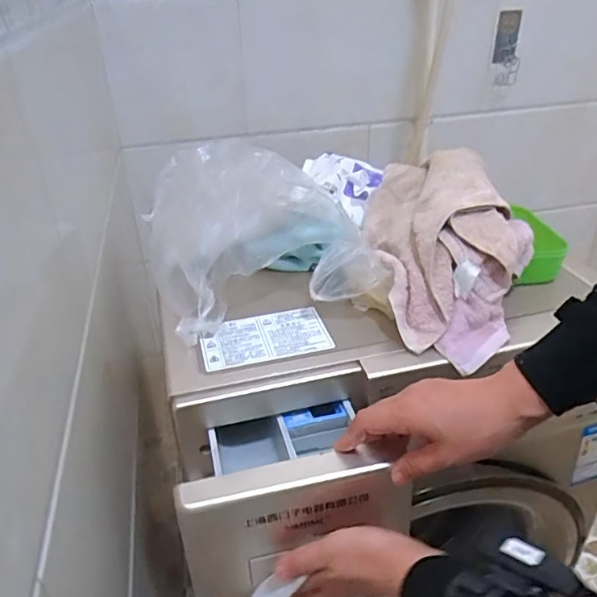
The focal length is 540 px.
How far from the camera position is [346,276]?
634 millimetres

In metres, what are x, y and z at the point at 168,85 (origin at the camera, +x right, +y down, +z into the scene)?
(-0.275, -0.451, 1.127)

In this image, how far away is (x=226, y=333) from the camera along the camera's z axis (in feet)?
2.12

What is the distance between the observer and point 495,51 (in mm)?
1264

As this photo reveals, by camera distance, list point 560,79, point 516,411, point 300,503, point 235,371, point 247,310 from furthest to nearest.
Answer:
point 560,79 → point 247,310 → point 235,371 → point 300,503 → point 516,411

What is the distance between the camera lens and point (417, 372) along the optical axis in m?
0.59

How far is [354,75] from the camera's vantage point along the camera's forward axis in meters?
1.33

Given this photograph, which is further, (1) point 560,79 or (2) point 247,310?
(1) point 560,79

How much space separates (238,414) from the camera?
0.57 meters

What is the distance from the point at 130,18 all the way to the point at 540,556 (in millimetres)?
1070

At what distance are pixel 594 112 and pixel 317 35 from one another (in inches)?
30.75

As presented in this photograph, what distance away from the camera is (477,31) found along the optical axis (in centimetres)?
120.7

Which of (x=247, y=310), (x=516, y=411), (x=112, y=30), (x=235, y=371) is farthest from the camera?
(x=112, y=30)

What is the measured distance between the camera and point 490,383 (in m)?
0.44

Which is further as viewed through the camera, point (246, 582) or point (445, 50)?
point (445, 50)

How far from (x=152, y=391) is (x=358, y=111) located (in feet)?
3.20

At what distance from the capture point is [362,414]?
1.524 ft

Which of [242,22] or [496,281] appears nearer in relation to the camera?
[496,281]

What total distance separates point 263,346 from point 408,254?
0.20 metres

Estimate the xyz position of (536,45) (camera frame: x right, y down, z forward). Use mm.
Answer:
(572, -607, 1298)

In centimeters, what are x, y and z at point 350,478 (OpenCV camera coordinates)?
(4.6, 15.7, 47.2)

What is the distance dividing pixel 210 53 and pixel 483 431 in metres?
1.00

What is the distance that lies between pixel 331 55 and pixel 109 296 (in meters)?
0.80
